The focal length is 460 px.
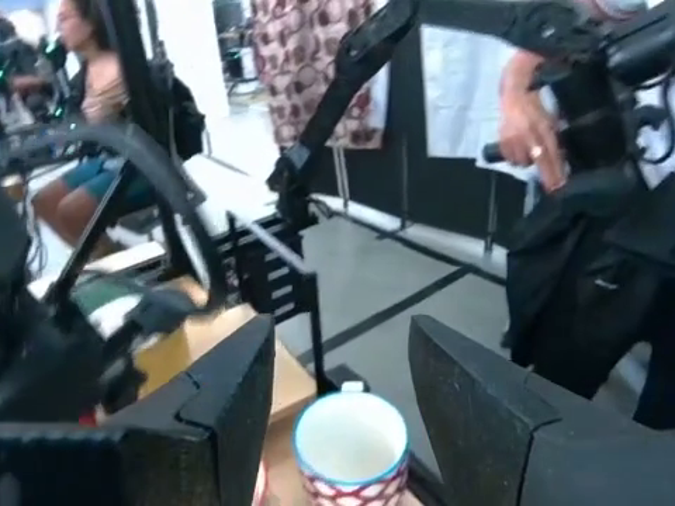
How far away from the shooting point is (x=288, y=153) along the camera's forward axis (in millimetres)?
869

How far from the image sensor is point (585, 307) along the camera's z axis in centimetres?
85.2

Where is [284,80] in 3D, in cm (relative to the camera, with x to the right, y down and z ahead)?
(-36.1, -116.3, 306.6)

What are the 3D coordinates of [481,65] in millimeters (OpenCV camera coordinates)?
(653, -856, 2124)

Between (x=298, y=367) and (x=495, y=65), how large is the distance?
6.536 feet

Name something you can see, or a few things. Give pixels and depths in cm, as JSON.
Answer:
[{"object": "seated person", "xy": [92, 85], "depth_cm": 184.9}]

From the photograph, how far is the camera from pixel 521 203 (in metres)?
2.317

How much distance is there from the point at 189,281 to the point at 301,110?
8.266 ft

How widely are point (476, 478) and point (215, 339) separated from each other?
1.640ft

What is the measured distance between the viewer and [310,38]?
275.8 cm

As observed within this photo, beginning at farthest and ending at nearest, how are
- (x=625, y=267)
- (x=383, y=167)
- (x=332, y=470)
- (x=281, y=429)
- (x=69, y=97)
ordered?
(x=383, y=167)
(x=69, y=97)
(x=625, y=267)
(x=281, y=429)
(x=332, y=470)

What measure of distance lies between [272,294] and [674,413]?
2.469 ft

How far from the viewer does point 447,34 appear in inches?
85.86

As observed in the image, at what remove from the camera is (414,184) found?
2788 mm

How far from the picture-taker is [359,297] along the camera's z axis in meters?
2.261

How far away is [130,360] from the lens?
252 millimetres

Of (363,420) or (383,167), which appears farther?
(383,167)

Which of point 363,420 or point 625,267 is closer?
point 363,420
